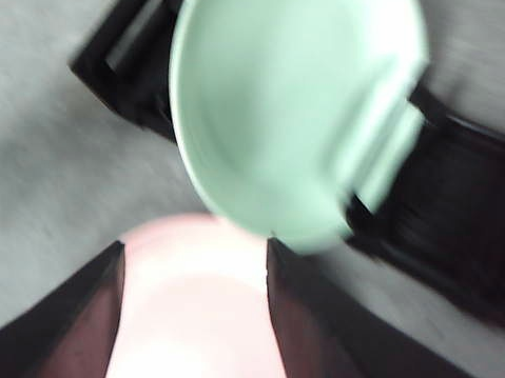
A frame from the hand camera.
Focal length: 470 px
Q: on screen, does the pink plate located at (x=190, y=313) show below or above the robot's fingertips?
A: below
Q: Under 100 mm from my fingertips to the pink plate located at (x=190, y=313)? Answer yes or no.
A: no
